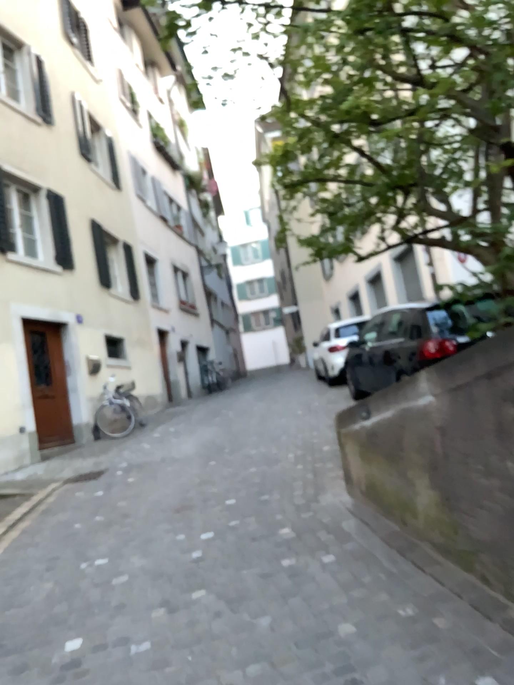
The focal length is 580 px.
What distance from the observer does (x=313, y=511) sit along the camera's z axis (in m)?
4.20

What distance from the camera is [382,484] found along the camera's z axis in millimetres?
3814

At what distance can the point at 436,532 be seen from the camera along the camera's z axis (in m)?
3.17

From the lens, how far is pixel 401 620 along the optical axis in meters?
2.63

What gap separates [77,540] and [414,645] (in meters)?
3.03

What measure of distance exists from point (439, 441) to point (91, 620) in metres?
2.15

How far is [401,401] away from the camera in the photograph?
11.4ft

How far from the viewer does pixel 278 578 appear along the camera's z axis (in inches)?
129

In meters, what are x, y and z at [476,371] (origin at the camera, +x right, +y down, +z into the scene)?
(1.07, 0.18, 2.81)

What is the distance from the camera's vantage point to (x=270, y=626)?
2.80 m

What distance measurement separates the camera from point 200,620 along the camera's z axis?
298 cm

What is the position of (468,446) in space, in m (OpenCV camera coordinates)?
(1.04, 0.55, 2.83)

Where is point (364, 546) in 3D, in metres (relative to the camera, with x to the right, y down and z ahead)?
(0.65, 1.27, 3.50)

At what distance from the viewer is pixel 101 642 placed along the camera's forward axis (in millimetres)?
2969
